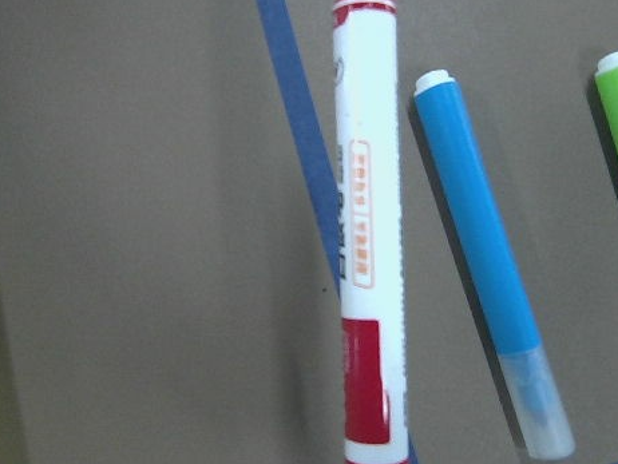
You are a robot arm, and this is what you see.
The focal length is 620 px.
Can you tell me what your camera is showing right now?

A white and red marker is in front of a plain grey-brown surface with a blue strip on it, with a blue marker beside it and part of a green one at the right edge.

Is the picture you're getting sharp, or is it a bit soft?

It's a bit soft, with fine details such as the small printing looking blurry.

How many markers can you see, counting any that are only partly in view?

Three markers

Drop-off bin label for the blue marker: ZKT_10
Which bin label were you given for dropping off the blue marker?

The drop-off bin label for the blue marker is ZKT_10.

Please report the distance between the lens and the red pen at <367, 289>. (Unit: inches) Answer in a sentence.

As far as I can tell, the red pen at <367, 289> is 5.2 in from the camera.

